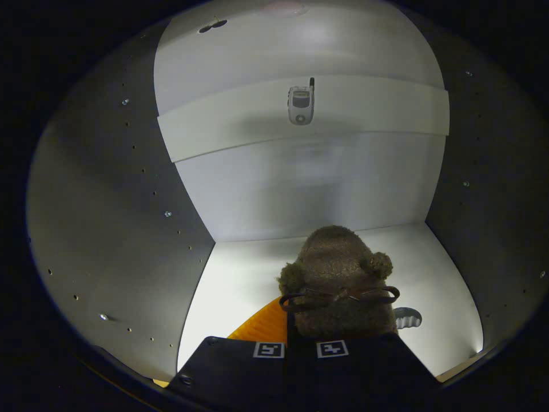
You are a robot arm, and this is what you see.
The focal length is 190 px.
(1) What's the range from the camera to point (x=252, y=112) (cm)?
Solution: 17.2
(2) Distance from point (x=184, y=275) to point (x=413, y=131) (cm)?
Solution: 35.0
(3) Point (x=413, y=131) is how far from the camera (cm)?
Solution: 15.3
(4) Quick one: depth of point (x=281, y=163) (cm)?
Solution: 20.7
(5) I'd like the distance from the camera to point (x=144, y=265). Give it in cm.
Solution: 15.6
(6) distance camera point (x=234, y=286)
Give it in cm.
Solution: 22.3
(7) Note to self: check how much farther point (x=184, y=275) is from the camera than point (x=396, y=125). Give it in cm.
Solution: 6.2
